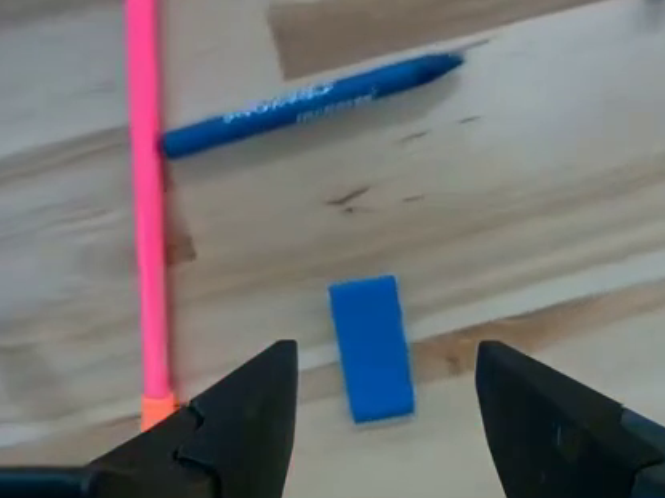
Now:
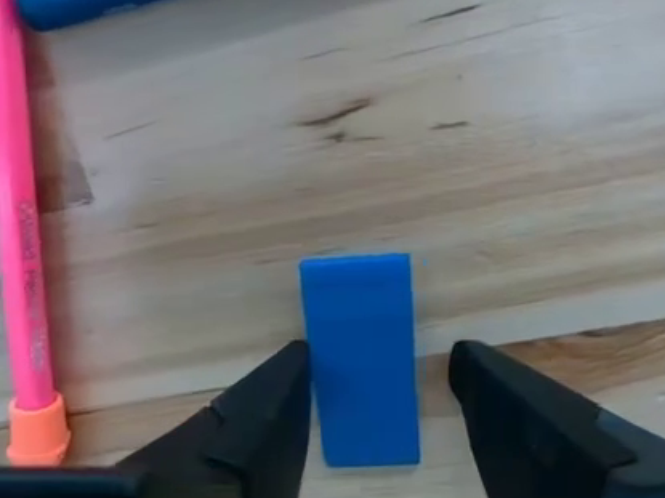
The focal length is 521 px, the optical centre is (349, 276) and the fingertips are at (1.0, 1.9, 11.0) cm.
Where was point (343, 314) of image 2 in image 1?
[358, 318]
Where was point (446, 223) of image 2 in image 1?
[417, 256]
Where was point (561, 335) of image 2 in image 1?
[496, 320]
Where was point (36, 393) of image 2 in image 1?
[160, 387]
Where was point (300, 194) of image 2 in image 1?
[327, 245]
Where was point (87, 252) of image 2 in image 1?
[192, 291]
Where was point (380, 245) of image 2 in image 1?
[377, 273]
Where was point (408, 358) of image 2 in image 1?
[401, 344]
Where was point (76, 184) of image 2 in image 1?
[185, 248]
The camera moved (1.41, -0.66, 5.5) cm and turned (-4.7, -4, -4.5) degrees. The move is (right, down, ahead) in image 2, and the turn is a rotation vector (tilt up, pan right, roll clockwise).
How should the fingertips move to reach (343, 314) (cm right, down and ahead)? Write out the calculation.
In image 1: (358, 318)
Lens distortion: small
Corrected for the turn = (358, 318) rotated by (4.7, 4, 4.5) degrees = (393, 277)
Parallax in x = 393 - 343 = 50 px
Pixels from centre = 393 - 349 = 44 px
Depth = (focal length * move right - pixels from centre * move ahead) / parallax = (521 * 1.41 - 44 * 5.5) / 50 = (734.61 - 242) / 50 = 492.61 / 50 = 9.9 cm
Right of the camera = (x - centre x) * depth / focal length = (343 - 349) * 9.9 / 521 = -0.1 cm
Down from the camera = (y - centre y) * depth / focal length = (314 - 276) * 9.9 / 521 = 0.7 cm
Offset = (right, down, depth) - fingertips = (-0.1, 0.7, 9.9) - (1.0, 1.9, 11.0) = (-1.1, -1.2, -1.1) cm
Is that point where the fingertips would close? maybe
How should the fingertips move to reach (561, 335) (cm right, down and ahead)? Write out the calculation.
In image 1: (496, 320)
Lens distortion: small
Corrected for the turn = (496, 320) rotated by (4.7, 4, 4.5) degrees = (533, 291)
Parallax in y = 291 - 335 = -44 px
Pixels from centre = 291 - 276 = 15 px
Depth = (focal length * move down - pixels from centre * move ahead) / parallax = (521 * (-0.66) - 15 * 5.5) / (-44) = (-343.86 - 82.5) / (-44) = -426.36 / (-44) = 9.7 cm
Right of the camera = (x - centre x) * depth / focal length = (561 - 349) * 9.7 / 521 = 3.9 cm
Down from the camera = (y - centre y) * depth / focal length = (335 - 276) * 9.7 / 521 = 1.1 cm
Offset = (right, down, depth) - fingertips = (3.9, 1.1, 9.7) - (1.0, 1.9, 11.0) = (2.9, -0.8, -1.3) cm
Is that point where the fingertips would close? maybe
